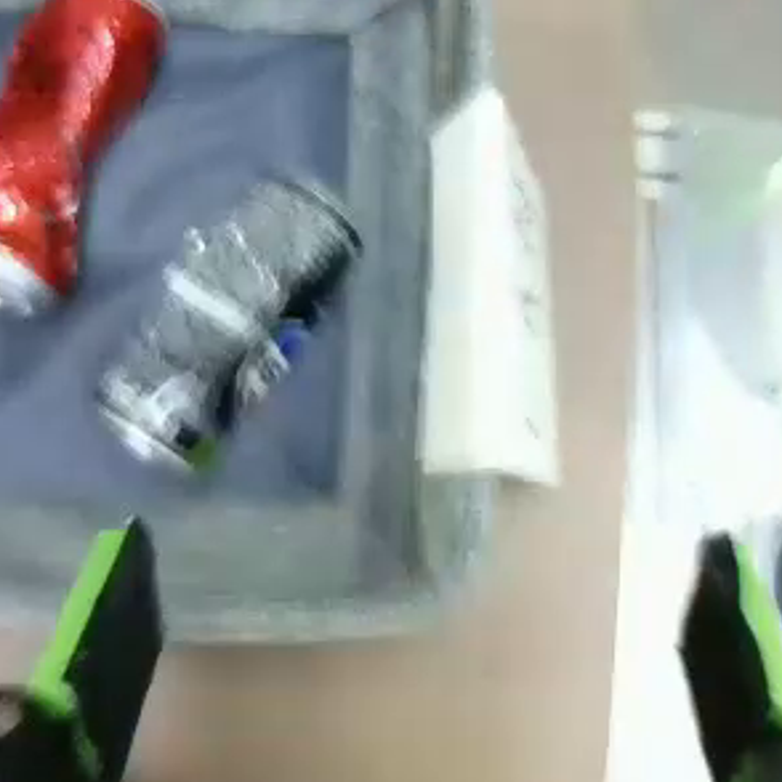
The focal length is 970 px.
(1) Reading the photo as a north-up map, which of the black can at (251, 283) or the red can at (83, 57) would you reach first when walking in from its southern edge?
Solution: The black can.
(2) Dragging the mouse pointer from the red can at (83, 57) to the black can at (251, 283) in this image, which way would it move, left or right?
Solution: Right.
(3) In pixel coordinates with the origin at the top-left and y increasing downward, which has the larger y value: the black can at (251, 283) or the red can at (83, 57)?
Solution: The black can.
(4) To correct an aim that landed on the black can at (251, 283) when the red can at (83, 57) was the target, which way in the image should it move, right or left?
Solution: Left.
